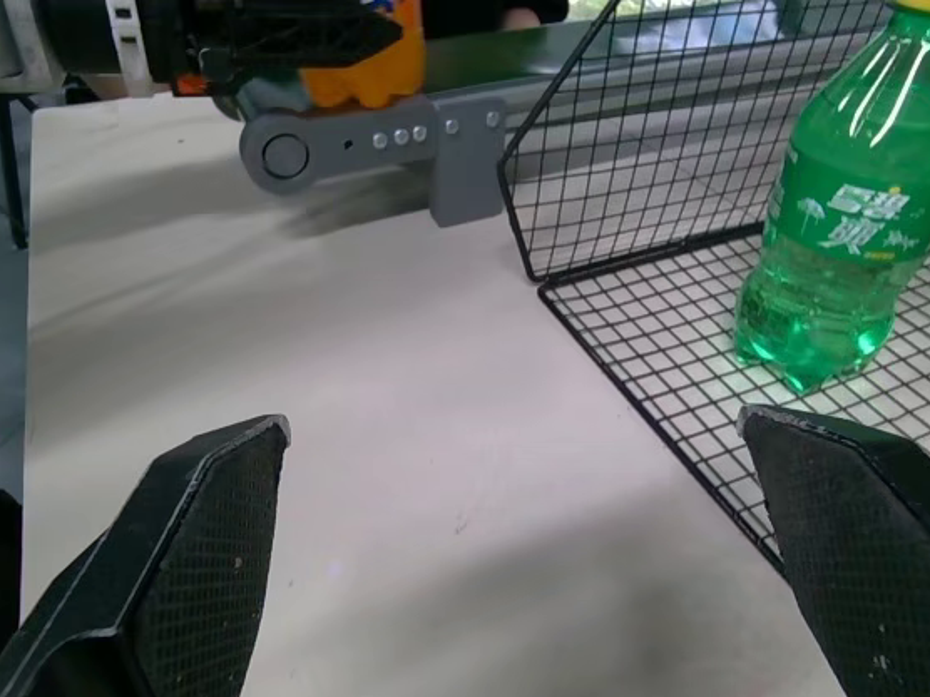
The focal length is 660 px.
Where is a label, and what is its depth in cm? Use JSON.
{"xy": [843, 216], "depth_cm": 23.0}
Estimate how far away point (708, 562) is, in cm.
22.1
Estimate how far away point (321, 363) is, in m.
0.29
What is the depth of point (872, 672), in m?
0.07
